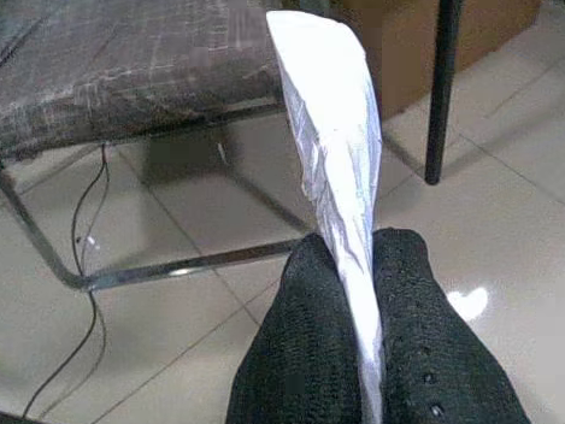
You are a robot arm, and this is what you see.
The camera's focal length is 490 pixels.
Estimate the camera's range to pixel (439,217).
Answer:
Roughly 0.825 metres.
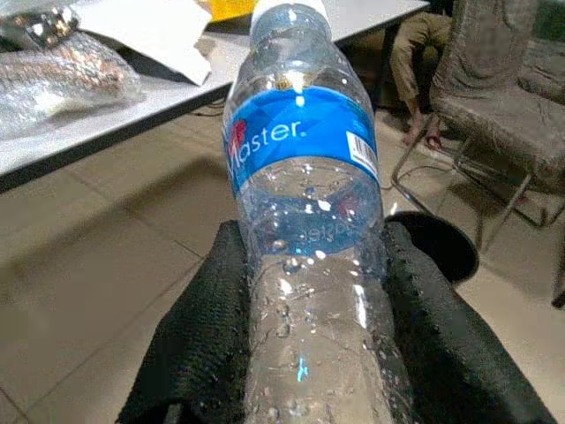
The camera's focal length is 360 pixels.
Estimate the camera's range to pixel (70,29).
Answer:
Roughly 0.336 metres.
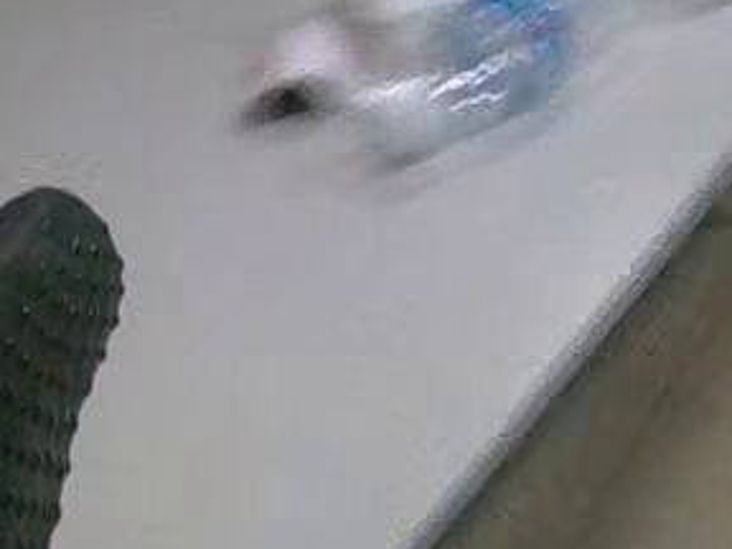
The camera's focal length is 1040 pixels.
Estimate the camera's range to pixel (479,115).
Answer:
Roughly 0.426 metres.
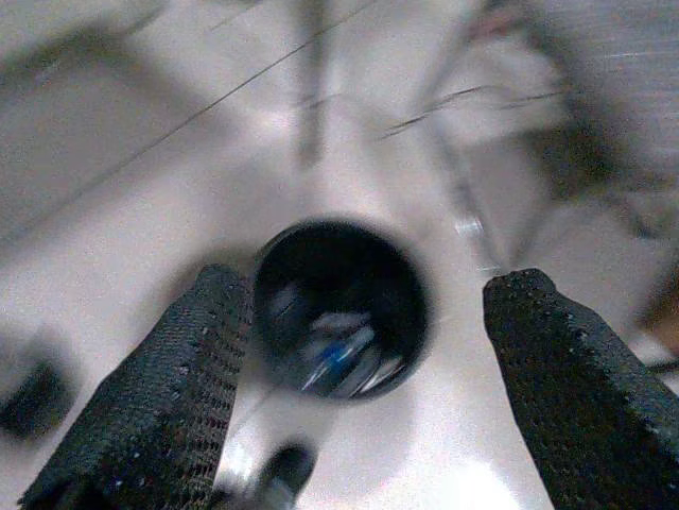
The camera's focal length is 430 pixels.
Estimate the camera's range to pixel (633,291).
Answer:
Roughly 0.840 metres.
